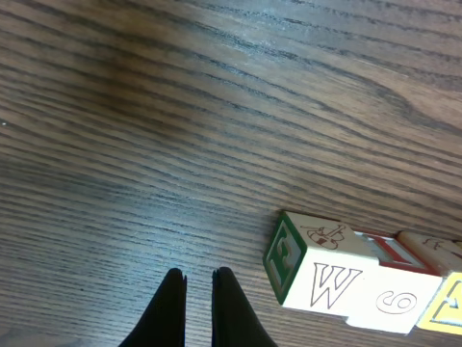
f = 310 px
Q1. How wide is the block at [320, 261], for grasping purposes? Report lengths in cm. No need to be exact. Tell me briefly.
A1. The block at [320, 261]: about 4cm.

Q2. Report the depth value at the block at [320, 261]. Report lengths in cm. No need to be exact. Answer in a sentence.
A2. It's 12cm away.

